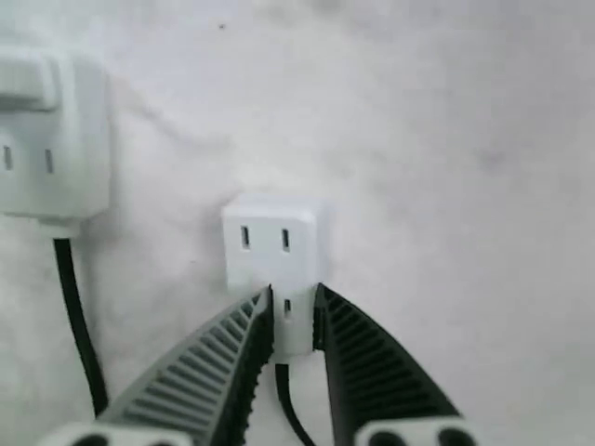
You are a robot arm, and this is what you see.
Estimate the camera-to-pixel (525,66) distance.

4.3 in

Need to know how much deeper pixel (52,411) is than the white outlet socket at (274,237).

1.6 in

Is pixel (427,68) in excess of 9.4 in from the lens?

no

